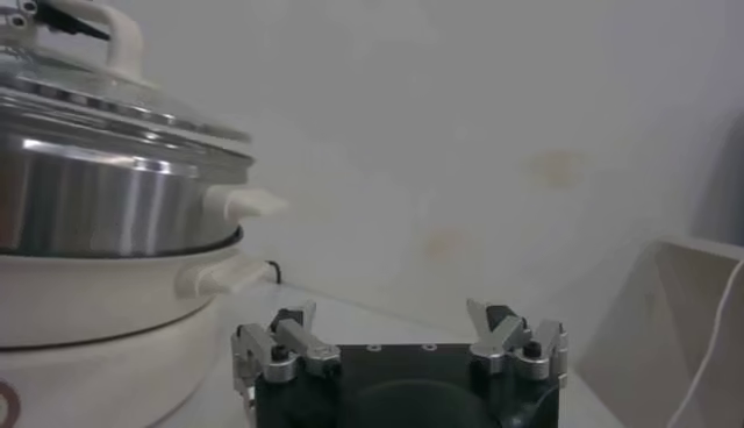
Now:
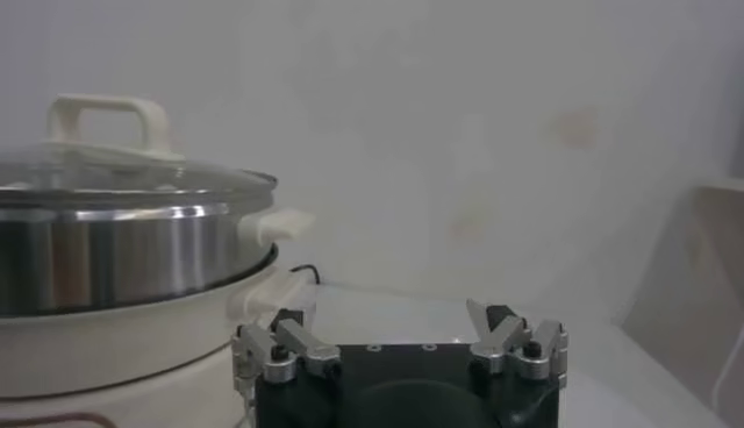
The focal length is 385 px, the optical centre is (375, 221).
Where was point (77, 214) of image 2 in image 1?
[23, 142]
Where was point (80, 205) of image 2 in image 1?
[29, 132]
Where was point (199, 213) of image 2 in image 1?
[164, 170]
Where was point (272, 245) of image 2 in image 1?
[237, 228]
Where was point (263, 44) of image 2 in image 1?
[264, 32]
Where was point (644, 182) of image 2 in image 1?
[614, 230]
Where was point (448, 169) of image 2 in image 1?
[429, 187]
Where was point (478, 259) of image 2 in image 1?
[445, 282]
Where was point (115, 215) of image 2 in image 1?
[68, 152]
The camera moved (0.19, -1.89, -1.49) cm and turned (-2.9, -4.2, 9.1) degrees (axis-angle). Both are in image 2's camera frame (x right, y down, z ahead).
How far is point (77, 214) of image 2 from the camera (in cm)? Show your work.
Match in image 1: (23, 142)
Lens distortion: small
Without the rotation = (23, 142) rotated by (2.9, 4.2, -9.1) degrees = (60, 179)
Parallax in y = 179 - 214 = -35 px
Pixels from centre = 179 - 221 = -42 px
Depth = (focal length * move down - pixels from centre * move ahead) / parallax = (385 * (-1.89) - (-42) * (-1.49)) / (-35) = (-727.65 - 62.58) / (-35) = -790.23 / (-35) = 22.6 cm
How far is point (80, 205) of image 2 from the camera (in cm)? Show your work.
Match in image 1: (29, 132)
Lens distortion: small
Without the rotation = (29, 132) rotated by (2.9, 4.2, -9.1) degrees = (64, 169)
Parallax in y = 169 - 205 = -36 px
Pixels from centre = 169 - 221 = -52 px
Depth = (focal length * move down - pixels from centre * move ahead) / parallax = (385 * (-1.89) - (-52) * (-1.49)) / (-36) = (-727.65 - 77.48) / (-36) = -805.13 / (-36) = 22.4 cm
